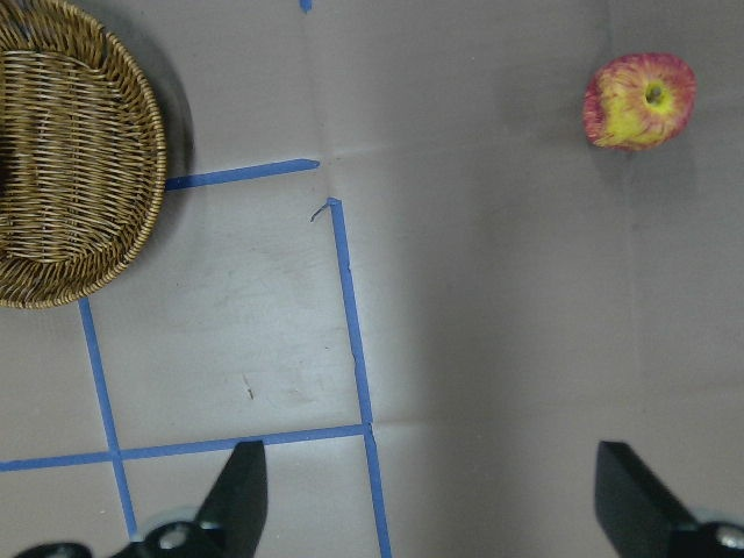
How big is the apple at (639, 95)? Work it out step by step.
Real size ≈ 6.6 cm
Edges: (635, 150), (643, 53)
Apparent size = √((643 - 635)² + (150 - 53)²) = 97 px
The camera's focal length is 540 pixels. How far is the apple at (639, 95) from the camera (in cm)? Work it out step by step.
Depth = focal length × real size / apparent size = 540 × 6.6 / 97 = 36.7 cm
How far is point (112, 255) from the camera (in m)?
0.460
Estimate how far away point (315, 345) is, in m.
0.481
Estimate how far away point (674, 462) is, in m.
0.481
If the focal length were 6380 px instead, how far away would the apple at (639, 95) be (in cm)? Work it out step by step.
Depth = focal length × real size / apparent size = 6380 × 6.6 / 97 = 434.1 cm
